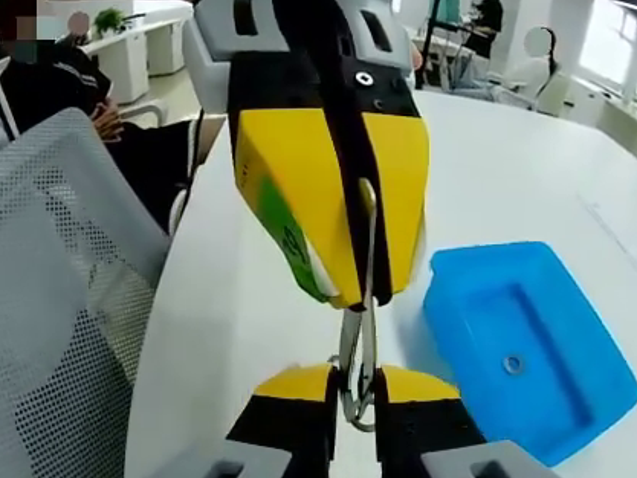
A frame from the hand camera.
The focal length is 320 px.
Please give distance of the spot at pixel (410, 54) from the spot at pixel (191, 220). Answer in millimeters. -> 277 mm.
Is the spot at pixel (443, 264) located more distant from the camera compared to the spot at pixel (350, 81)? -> Yes.
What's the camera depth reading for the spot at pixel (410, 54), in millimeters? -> 96 mm.
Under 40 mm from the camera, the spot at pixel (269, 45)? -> No.
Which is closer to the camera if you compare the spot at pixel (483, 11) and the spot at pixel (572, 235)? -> The spot at pixel (572, 235).
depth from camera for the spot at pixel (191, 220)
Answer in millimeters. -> 315 mm.
